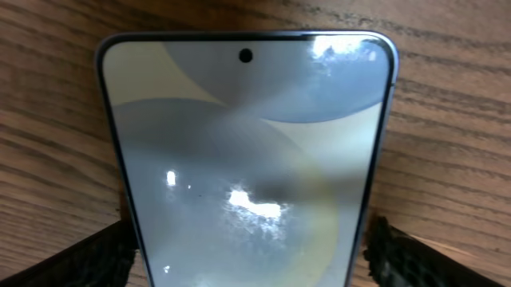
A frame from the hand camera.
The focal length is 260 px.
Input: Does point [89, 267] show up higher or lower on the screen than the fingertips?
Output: In the picture, point [89, 267] appears lower than the fingertips.
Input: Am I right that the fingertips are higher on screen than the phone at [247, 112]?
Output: No.
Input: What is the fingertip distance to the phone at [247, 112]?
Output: I'd put it at 0.049m.
